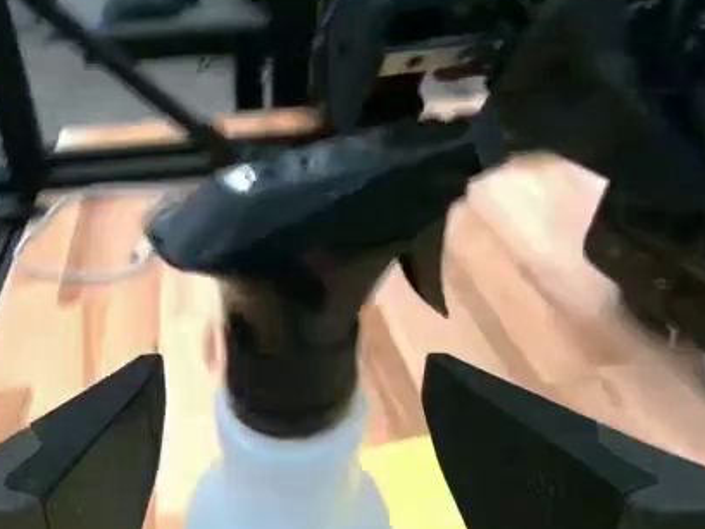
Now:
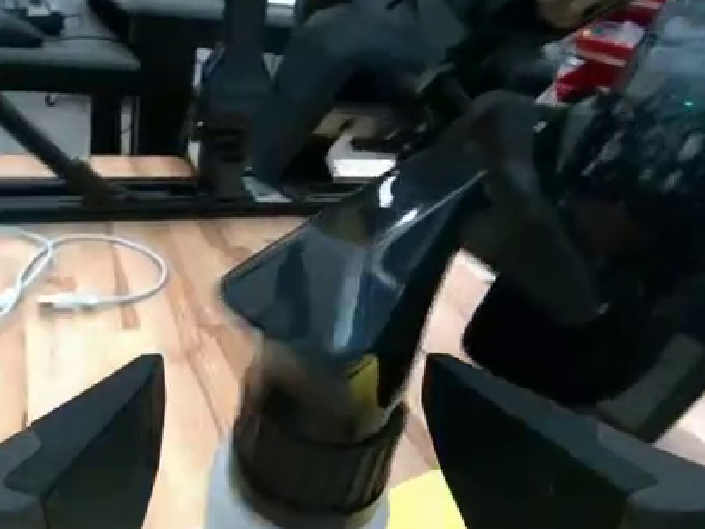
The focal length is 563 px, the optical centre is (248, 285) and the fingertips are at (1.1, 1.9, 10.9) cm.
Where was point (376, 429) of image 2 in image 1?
[340, 338]
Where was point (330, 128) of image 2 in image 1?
[396, 69]
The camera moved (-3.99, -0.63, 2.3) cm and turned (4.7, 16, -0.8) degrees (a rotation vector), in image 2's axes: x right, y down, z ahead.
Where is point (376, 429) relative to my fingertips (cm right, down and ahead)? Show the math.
Match in image 1: (340, 338)
Lens distortion: small
Corrected for the turn = (340, 338) rotated by (-4.7, -16, 0.8) degrees = (181, 385)
Parallax in x = 181 - 376 = -195 px
Pixels from centre = 181 - 248 = -67 px
Depth = (focal length · move right - pixels from centre · move ahead) / parallax = (563 · (-3.99) - (-67) · 2.3) / (-195) = (-2246.37 - (-154.1)) / (-195) = -2092.27 / (-195) = 10.7 cm
Right of the camera = (x - centre x) · depth / focal length = (376 - 248) · 10.7 / 563 = 2.4 cm
Down from the camera = (y - centre y) · depth / focal length = (429 - 285) · 10.7 / 563 = 2.7 cm
Offset = (right, down, depth) - fingertips = (2.4, 2.7, 10.7) - (1.1, 1.9, 10.9) = (1.3, 0.8, -0.2) cm
Between the fingers? yes
